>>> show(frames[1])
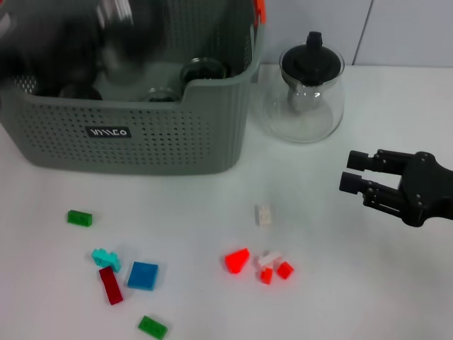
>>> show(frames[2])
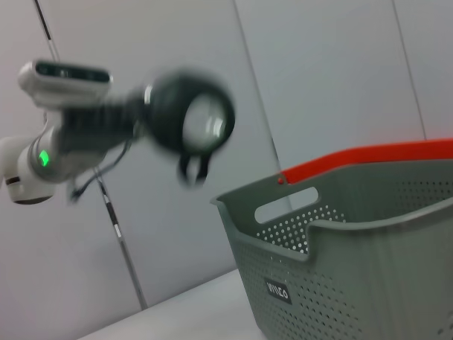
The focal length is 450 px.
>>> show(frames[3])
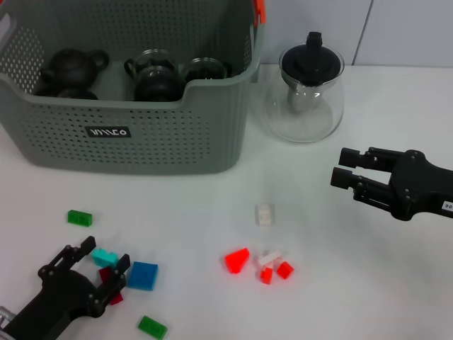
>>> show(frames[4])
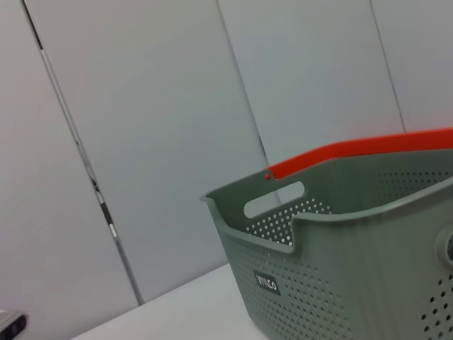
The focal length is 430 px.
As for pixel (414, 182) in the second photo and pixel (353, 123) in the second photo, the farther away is pixel (353, 123) in the second photo.
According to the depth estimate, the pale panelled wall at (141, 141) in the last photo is 84 cm from the camera.
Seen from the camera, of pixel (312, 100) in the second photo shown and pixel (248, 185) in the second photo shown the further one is pixel (312, 100) in the second photo shown.
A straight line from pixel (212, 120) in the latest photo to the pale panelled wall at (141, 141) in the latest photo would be 16 cm long.
